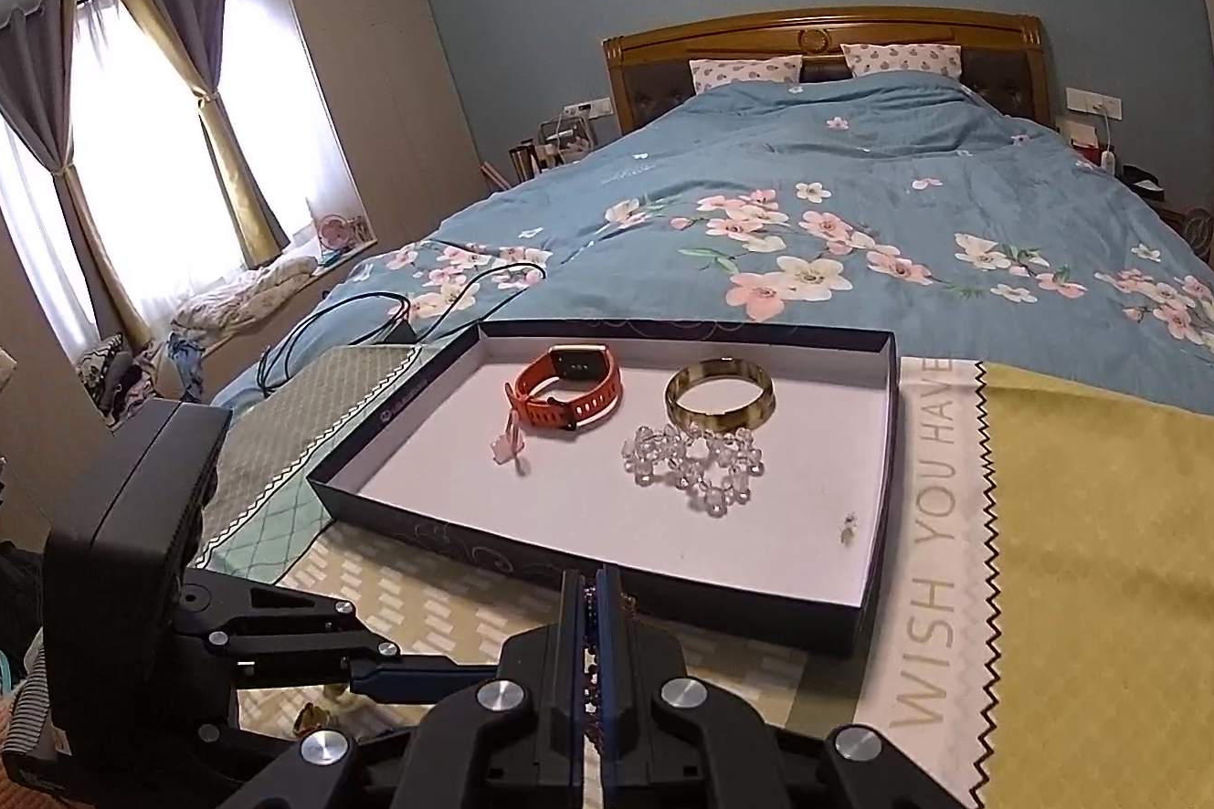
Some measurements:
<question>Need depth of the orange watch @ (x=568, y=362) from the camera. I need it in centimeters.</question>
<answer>About 36 centimeters from the camera.</answer>
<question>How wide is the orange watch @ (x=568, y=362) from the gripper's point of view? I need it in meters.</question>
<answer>Looks like 0.07 meters.</answer>
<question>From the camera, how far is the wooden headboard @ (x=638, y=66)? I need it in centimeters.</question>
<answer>196 centimeters, roughly.</answer>
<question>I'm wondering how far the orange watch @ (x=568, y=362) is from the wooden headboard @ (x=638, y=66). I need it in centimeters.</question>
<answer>It comes to 224 centimeters.</answer>
